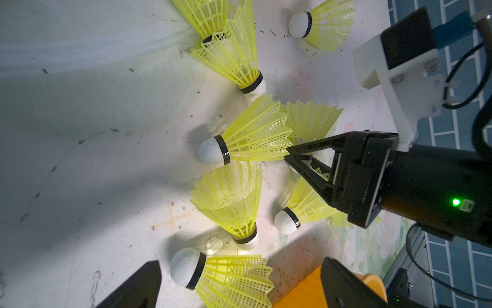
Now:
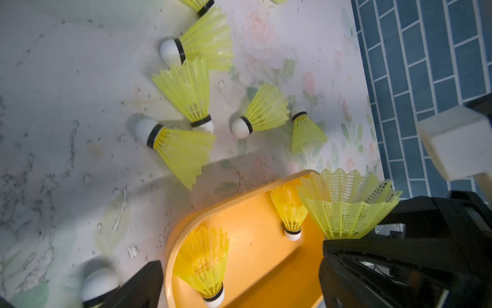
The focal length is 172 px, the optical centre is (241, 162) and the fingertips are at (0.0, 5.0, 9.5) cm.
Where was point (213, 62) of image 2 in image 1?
[263, 155]
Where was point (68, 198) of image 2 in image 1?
out of view
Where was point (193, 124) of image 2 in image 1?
[237, 241]
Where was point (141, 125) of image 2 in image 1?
[181, 267]
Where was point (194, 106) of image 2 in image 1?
[239, 220]
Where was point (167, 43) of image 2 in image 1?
[208, 144]
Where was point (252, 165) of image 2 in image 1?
[293, 255]
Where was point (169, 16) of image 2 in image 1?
[208, 98]
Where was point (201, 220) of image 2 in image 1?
out of view
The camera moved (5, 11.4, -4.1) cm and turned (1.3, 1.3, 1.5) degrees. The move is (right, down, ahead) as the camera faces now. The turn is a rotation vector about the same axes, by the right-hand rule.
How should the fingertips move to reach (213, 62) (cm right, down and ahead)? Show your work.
Same point in image 1: (263, 155)
Lens distortion: small
Without the rotation = (263, 155) rotated by (-1.3, -1.3, -1.5) degrees = (259, 158)
Disparity in y = 158 - 62 = 96 px
Pixels from centre = 158 - 162 = -4 px
Depth = (focal length · move down - pixels from centre · move ahead) / disparity = (172 · 11.4 - (-4) · (-4.1)) / 96 = (1960.8 - 16.4) / 96 = 1944.4 / 96 = 20.3 cm
Right of the camera ≈ -3.3 cm
Down from the camera ≈ -11.1 cm
From the fingertips = (right, down, depth) - fingertips = (-3.3, -11.1, 20.3) - (0.0, 5.0, 9.5) = (-3.3, -16.1, 10.8) cm
Between the fingers? no
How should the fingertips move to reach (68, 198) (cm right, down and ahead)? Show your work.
Same point in image 1: out of view, so can't triangulate
Depth ≈ 15.3 cm
Right of the camera ≈ -15.4 cm
Down from the camera ≈ 2.9 cm
From the fingertips = (right, down, depth) - fingertips = (-15.4, 2.9, 15.3) - (0.0, 5.0, 9.5) = (-15.4, -2.1, 5.8) cm
Between the fingers? no
